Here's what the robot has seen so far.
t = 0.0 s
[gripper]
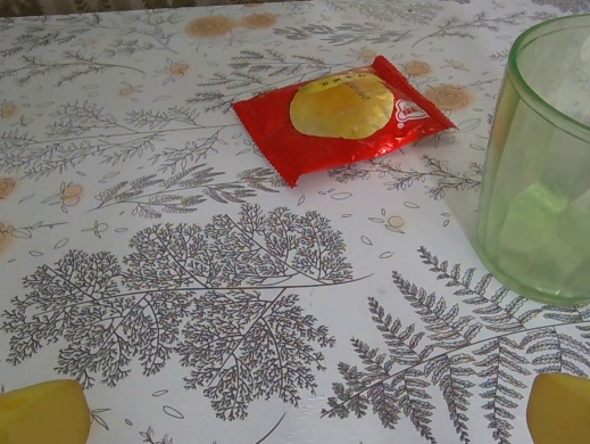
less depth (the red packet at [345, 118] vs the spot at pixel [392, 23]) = red packet at [345, 118]
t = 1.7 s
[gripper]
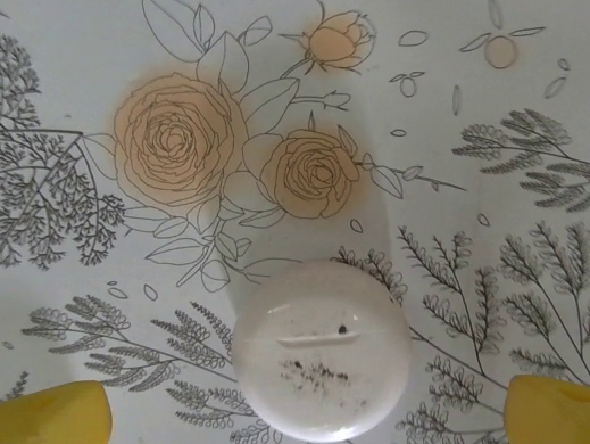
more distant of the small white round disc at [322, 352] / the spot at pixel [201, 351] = spot at pixel [201, 351]
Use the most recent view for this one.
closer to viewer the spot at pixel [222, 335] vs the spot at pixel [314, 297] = spot at pixel [314, 297]
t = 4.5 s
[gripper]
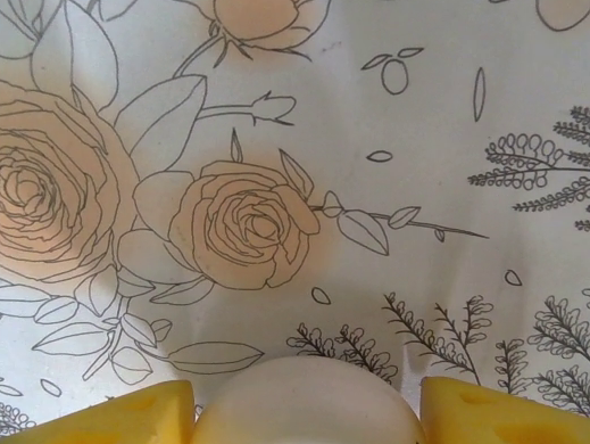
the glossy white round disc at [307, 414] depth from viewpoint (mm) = 77
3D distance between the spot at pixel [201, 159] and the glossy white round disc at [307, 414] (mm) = 49
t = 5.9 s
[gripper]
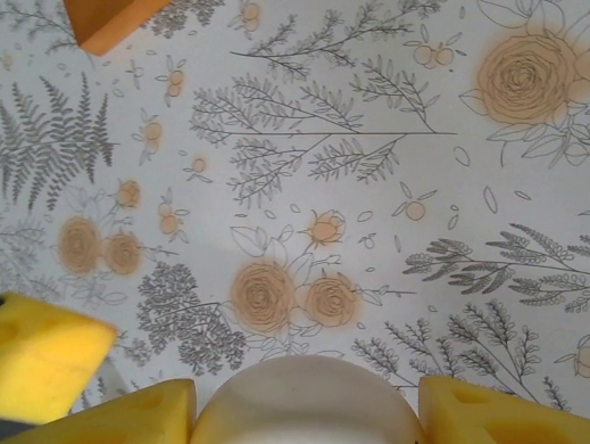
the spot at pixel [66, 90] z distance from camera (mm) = 320
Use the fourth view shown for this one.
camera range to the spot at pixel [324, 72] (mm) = 242
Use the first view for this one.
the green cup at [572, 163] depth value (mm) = 131
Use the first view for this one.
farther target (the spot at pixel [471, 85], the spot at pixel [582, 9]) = spot at pixel [582, 9]
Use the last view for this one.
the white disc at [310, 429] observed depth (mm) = 76
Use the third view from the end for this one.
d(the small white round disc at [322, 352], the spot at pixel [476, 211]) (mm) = 62
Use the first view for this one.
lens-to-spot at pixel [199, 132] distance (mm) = 275
